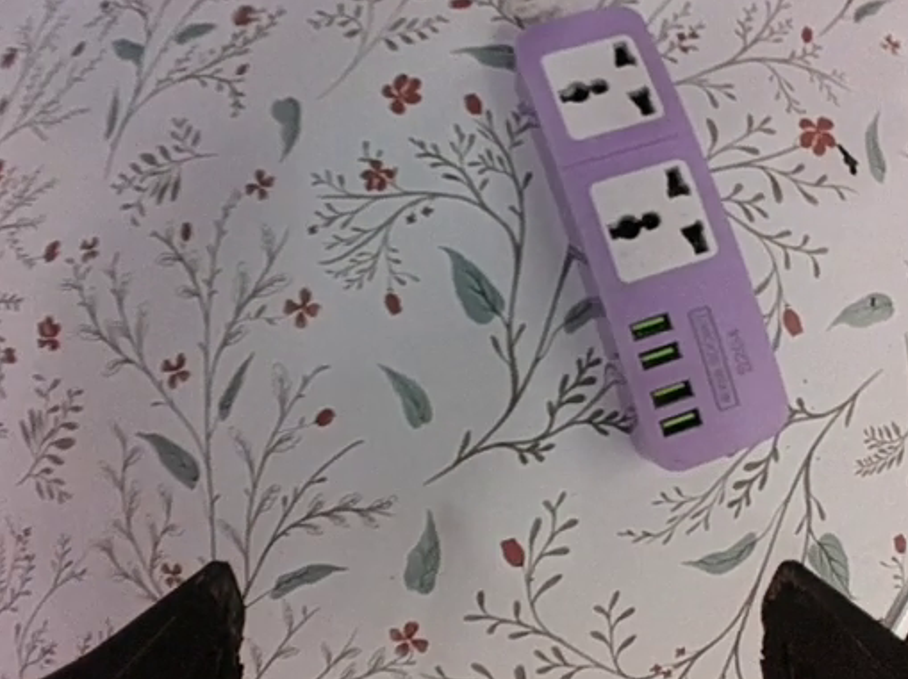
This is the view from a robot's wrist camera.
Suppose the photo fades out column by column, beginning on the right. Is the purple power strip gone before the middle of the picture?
yes

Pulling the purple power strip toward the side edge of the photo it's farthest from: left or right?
left

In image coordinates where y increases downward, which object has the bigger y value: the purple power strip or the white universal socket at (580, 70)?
the purple power strip

